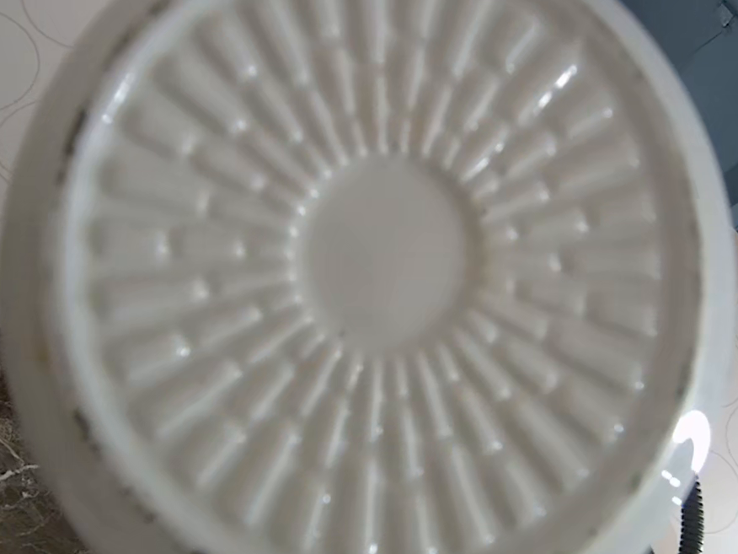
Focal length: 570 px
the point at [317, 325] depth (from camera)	6.4 cm
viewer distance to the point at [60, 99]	6.2 cm
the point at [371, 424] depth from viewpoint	6.2 cm
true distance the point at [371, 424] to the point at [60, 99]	4.6 cm
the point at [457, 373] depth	6.2 cm
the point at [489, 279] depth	6.4 cm
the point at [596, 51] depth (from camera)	6.4 cm
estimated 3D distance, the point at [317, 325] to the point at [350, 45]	3.0 cm
